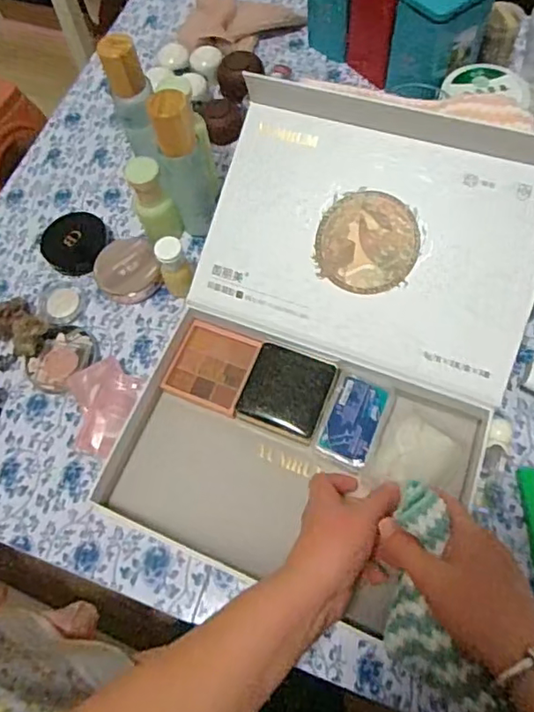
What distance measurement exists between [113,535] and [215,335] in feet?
0.64

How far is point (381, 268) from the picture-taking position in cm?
48.7

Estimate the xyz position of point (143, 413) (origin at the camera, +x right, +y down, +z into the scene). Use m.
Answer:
(-0.112, 0.049, 0.514)

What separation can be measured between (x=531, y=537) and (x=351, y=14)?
57.2 cm

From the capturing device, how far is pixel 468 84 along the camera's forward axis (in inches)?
23.82

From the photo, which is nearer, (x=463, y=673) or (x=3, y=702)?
(x=463, y=673)

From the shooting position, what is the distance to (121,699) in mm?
327

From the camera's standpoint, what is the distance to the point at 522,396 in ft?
1.72

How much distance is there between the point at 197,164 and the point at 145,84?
0.298ft

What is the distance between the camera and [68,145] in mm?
675

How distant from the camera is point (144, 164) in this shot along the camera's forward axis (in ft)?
1.70

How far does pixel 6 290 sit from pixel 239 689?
0.45 m

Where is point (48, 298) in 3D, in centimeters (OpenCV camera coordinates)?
(-23.1, -6.2, 58.8)

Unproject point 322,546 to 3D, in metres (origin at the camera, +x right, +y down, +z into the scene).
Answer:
(0.036, 0.123, 0.392)

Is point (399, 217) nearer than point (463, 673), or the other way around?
point (463, 673)

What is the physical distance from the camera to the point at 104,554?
0.49m

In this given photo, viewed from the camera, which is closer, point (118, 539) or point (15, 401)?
point (118, 539)

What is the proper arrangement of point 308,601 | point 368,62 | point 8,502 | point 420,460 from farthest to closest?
point 368,62, point 8,502, point 420,460, point 308,601

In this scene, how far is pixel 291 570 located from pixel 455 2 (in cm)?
53.5

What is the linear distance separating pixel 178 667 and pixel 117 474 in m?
0.19

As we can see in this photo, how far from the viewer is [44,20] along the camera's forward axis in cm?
165.0

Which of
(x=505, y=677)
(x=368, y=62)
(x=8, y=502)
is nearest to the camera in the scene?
(x=505, y=677)

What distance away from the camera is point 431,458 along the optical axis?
0.47 m
